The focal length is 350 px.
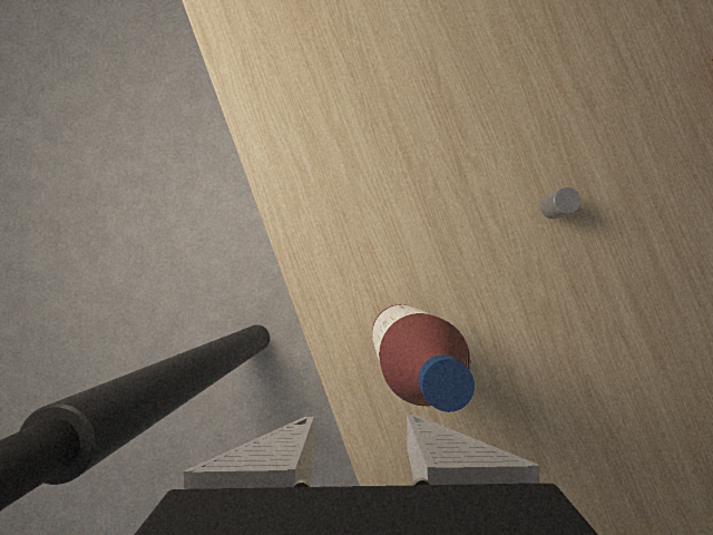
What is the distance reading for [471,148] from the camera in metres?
0.433

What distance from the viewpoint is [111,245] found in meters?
1.216

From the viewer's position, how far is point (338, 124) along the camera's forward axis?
1.424ft

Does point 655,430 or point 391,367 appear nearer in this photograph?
point 391,367

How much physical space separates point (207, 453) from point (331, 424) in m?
0.427

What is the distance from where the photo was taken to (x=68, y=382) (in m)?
1.192

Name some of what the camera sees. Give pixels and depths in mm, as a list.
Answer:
- bottle (414,350): 237 mm
- cylinder (560,203): 397 mm

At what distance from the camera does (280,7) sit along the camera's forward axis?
0.442m

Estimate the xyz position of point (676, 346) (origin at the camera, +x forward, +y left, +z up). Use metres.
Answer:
(0.420, -0.384, -0.094)

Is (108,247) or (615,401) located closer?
(615,401)

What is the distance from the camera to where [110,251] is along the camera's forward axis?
1.215 metres

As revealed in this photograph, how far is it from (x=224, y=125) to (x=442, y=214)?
1082mm

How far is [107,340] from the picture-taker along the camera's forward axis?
47.22 inches

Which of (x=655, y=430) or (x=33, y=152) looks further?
(x=33, y=152)

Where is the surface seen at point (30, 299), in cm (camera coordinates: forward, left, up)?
(120.7, 112.1, -10.9)

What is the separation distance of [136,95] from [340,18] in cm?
114.4

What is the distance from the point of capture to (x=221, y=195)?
48.21 inches

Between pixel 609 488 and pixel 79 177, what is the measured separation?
5.291ft
